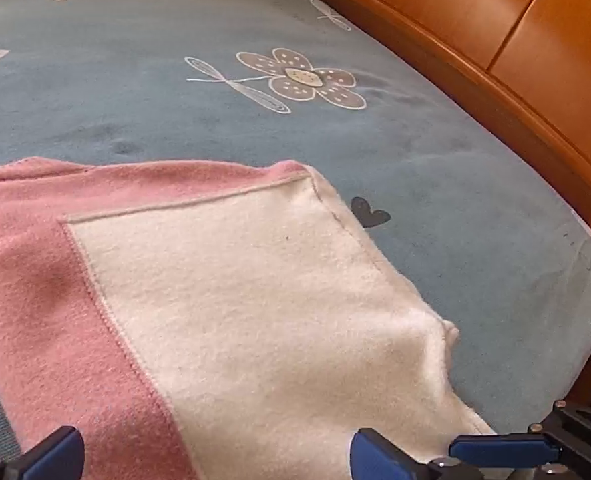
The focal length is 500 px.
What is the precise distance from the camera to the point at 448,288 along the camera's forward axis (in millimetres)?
401

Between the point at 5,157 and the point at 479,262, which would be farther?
the point at 479,262

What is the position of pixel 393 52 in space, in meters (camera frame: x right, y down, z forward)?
(0.185, -0.343, 0.855)

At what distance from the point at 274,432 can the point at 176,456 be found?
4.4 centimetres

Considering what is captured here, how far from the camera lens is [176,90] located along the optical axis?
46.0cm

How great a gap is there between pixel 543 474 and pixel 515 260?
435 mm

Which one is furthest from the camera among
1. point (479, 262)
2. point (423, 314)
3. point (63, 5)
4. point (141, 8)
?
point (141, 8)

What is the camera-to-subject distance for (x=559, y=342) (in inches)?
16.89

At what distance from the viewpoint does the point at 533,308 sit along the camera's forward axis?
0.441m

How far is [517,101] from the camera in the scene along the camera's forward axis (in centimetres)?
72.6

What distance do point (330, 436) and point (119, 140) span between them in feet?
0.901

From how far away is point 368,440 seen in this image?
132mm

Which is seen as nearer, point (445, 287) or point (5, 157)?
point (5, 157)

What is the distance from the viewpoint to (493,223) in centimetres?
51.6

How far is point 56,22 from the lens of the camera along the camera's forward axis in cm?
49.0

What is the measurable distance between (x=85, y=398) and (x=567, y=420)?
237 mm

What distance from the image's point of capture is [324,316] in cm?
25.8

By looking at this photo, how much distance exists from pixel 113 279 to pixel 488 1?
0.785m

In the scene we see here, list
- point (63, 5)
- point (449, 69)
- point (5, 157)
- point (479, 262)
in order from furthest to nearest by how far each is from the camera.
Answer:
point (449, 69)
point (63, 5)
point (479, 262)
point (5, 157)

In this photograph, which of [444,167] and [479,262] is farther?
[444,167]

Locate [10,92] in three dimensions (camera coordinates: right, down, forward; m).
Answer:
(-0.237, -0.137, 0.367)

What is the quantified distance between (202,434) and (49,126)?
28.6cm

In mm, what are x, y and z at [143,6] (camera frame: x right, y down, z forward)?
(-189, -323, 601)
